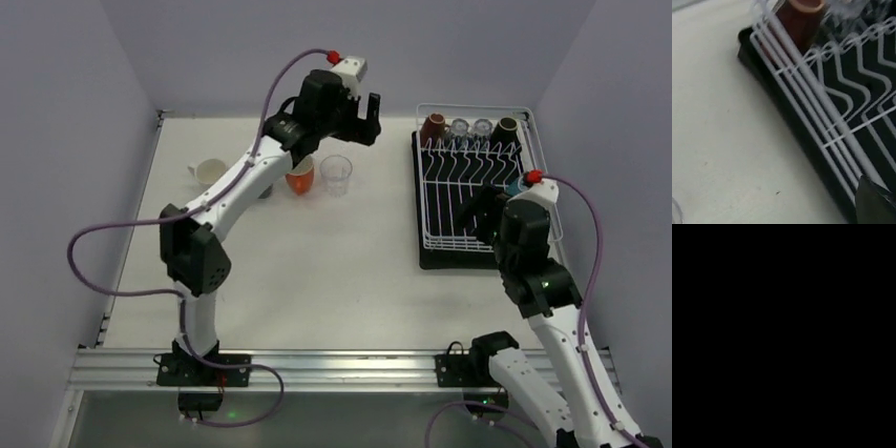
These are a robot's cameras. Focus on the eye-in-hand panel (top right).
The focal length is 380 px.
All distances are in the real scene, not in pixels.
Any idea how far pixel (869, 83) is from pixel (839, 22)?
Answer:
94 mm.
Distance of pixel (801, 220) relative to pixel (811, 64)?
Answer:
202 mm.
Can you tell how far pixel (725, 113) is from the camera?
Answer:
495 mm.
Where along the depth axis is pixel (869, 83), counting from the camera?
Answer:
515 mm.
